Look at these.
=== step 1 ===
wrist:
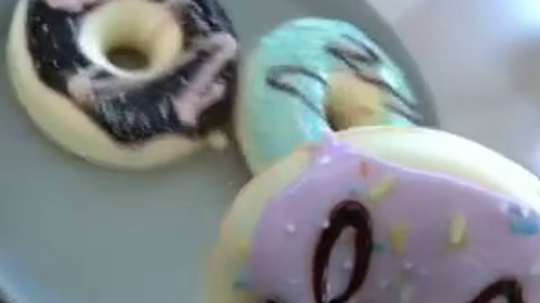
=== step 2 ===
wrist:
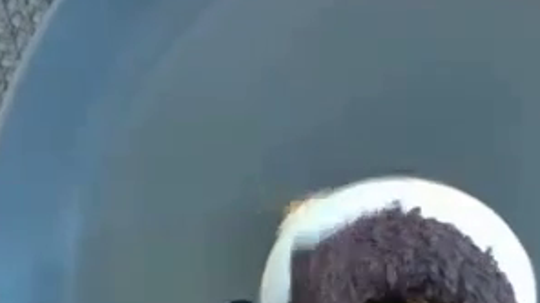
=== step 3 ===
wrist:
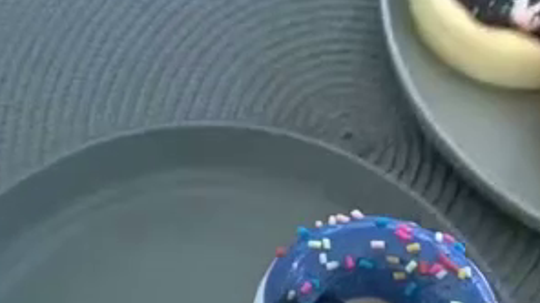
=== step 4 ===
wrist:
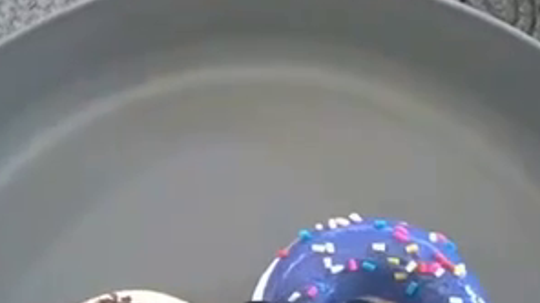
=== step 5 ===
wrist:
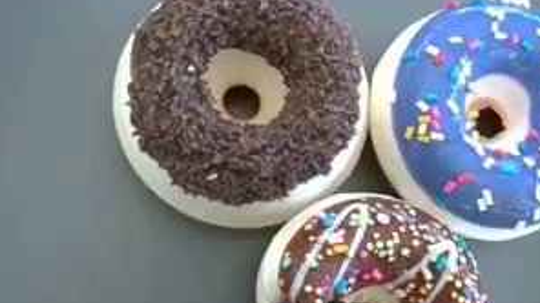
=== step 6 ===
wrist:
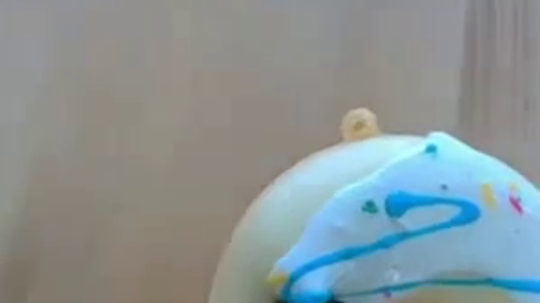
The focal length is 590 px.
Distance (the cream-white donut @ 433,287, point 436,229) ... 1.2 cm.
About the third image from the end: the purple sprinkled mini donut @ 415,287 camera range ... 10.7 cm.
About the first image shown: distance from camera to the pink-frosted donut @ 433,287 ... 9.9 cm.
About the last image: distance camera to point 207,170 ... 17.9 cm.
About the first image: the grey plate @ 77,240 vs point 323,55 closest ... The grey plate @ 77,240.
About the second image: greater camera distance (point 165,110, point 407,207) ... Point 165,110.
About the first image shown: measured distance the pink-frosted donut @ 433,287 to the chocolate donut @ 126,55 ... 15.2 cm.
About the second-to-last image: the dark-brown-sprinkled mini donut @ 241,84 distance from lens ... 11.8 cm.
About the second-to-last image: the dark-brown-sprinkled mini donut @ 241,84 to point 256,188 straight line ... 2.3 cm.
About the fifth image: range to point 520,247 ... 13.0 cm.
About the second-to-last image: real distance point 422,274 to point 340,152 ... 2.7 cm.
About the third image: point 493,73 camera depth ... 21.6 cm.
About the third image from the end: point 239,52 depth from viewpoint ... 14.7 cm.
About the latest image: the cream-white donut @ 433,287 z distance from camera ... 11.5 cm.
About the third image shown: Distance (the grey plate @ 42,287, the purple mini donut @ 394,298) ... 11.8 cm.
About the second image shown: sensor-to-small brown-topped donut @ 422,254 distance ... 9.1 cm.
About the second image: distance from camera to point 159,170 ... 11.9 cm.
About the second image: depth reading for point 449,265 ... 9.0 cm.
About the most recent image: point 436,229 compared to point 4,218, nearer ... Point 436,229.
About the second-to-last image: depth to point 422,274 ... 10.6 cm.
